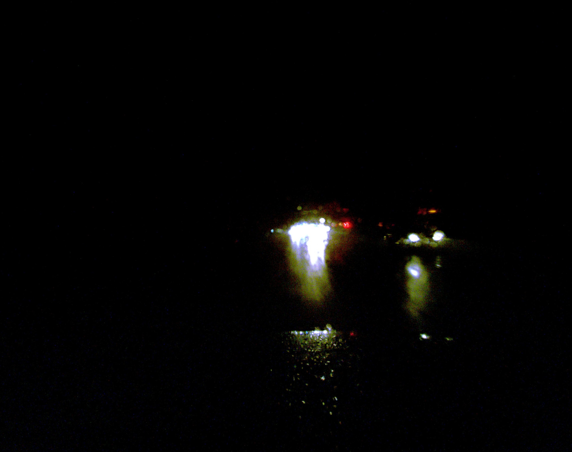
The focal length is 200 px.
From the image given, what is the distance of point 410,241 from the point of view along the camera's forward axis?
12.4 m

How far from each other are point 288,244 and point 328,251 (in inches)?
250

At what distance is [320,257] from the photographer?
34.7 feet

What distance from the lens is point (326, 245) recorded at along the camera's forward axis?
16690mm

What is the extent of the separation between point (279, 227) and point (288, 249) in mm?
64429

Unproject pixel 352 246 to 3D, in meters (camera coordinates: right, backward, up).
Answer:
(5.01, -15.30, -1.40)

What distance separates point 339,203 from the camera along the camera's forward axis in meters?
56.8

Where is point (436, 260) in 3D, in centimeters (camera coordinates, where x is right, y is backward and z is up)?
(663, -890, -141)

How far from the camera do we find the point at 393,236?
41.9 feet

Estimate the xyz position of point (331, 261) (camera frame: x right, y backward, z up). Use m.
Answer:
(2.03, -9.17, -1.51)

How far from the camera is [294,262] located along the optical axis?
30.0 ft

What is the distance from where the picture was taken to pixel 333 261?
9.13 metres

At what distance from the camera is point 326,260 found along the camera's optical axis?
30.4 ft

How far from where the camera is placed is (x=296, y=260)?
9.64 meters

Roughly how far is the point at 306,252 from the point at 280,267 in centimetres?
441

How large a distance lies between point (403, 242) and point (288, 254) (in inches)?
283

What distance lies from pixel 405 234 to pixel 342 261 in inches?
241
